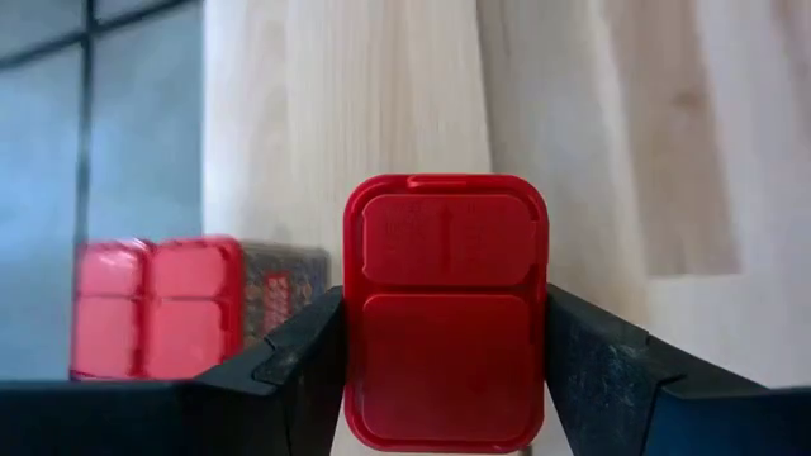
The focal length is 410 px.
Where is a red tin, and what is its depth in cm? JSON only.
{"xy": [445, 310], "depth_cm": 9.1}
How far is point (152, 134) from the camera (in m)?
1.48
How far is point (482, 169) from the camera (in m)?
0.22
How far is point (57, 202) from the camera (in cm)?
164.6
